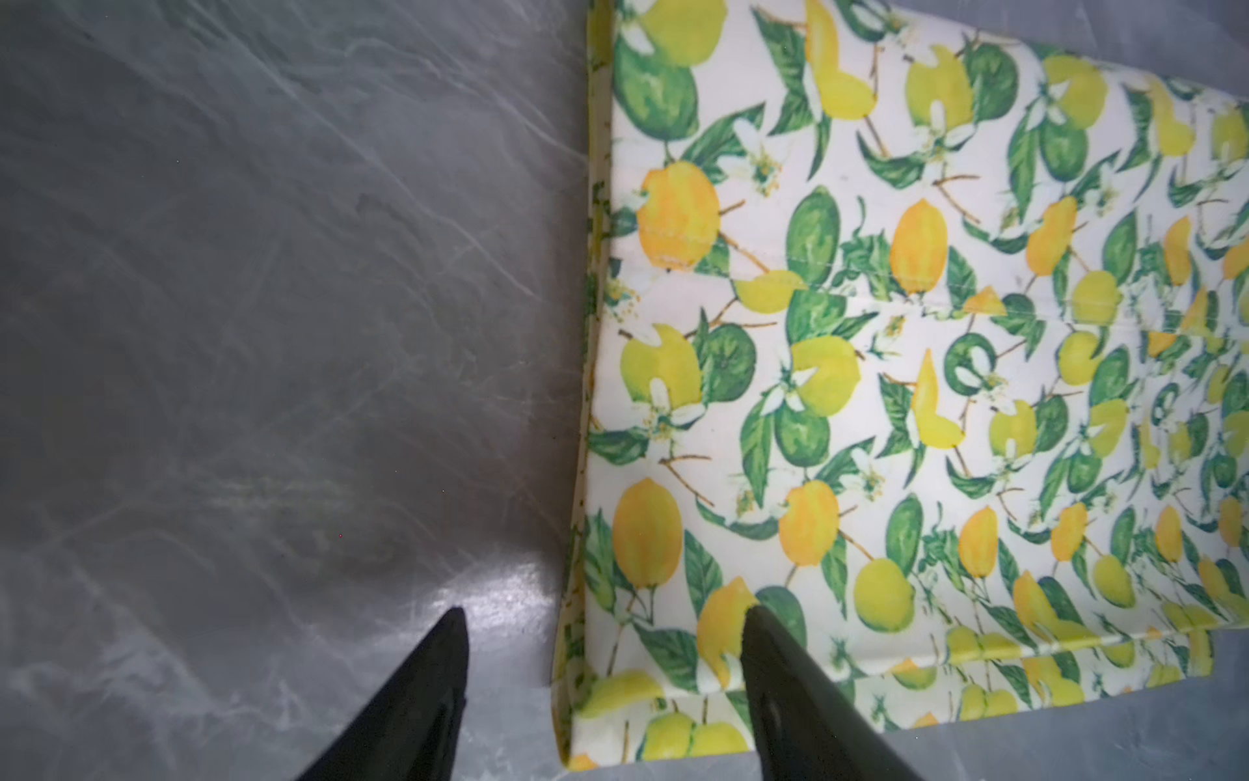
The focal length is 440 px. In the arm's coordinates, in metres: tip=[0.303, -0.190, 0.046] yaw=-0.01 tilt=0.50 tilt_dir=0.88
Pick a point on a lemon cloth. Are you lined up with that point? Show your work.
Lemon cloth: at (917, 299)
Going straight down, the gripper lands at: (592, 609)
Error right in the picture ≈ 0.101 m
Error up in the picture ≈ 0.071 m
Picture right, in the arm's axes = (cos(yaw), sin(yaw)) = (cos(-0.01), sin(-0.01)) = (1.000, -0.010)
Picture up, in the arm's axes = (-sin(yaw), cos(yaw)) = (0.010, 1.000)
Move = error right × picture right + error up × picture up = 0.101 × (1.000, -0.010) + 0.071 × (0.010, 1.000) = (0.102, 0.070) m
Goal = tip + move = (0.303, -0.190) + (0.102, 0.070) = (0.405, -0.120) m
Distance to move = √(0.102² + 0.070²) = 0.124 m
Lined up (within 0.02 m)? 0.124 ≥ 0.02, so no
